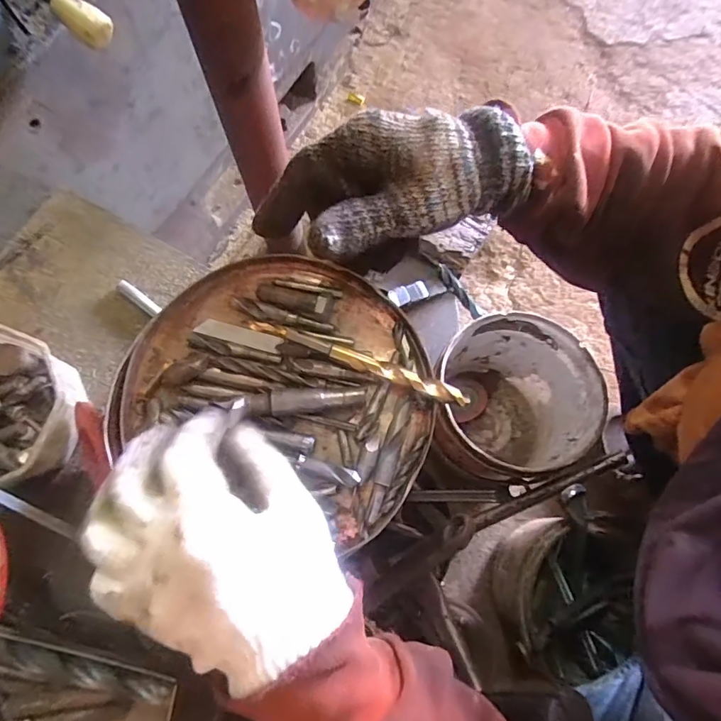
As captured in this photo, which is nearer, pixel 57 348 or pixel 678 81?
pixel 57 348

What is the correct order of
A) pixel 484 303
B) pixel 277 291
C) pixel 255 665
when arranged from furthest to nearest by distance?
pixel 484 303 > pixel 277 291 > pixel 255 665

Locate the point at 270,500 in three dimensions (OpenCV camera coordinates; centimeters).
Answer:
(-4.8, 7.5, 25.1)

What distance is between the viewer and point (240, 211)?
785 mm

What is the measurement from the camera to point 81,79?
41.7 cm

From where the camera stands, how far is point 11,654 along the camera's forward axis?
266 millimetres

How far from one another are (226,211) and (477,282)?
0.429 meters

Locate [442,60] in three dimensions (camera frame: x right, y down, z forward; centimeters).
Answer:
(15.2, -55.8, 87.4)

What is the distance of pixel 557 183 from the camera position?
0.293 m

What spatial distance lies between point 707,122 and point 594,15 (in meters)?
0.293

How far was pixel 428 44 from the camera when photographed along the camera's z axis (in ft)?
2.889

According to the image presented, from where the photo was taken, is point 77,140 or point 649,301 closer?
point 649,301

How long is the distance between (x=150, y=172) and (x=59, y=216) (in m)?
0.155

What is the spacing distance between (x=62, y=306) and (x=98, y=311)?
0.033 meters

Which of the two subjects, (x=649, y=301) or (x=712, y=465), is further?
(x=649, y=301)

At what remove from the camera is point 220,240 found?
77.8 cm

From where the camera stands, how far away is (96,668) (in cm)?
25.9

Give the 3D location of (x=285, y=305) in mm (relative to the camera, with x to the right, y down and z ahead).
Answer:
(-52, -38, 326)

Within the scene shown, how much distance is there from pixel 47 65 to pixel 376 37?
67.0cm

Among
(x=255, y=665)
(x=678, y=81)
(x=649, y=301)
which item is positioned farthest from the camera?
(x=678, y=81)

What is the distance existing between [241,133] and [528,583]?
0.559 m

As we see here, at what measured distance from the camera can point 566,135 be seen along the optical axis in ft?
0.947

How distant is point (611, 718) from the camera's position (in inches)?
13.10
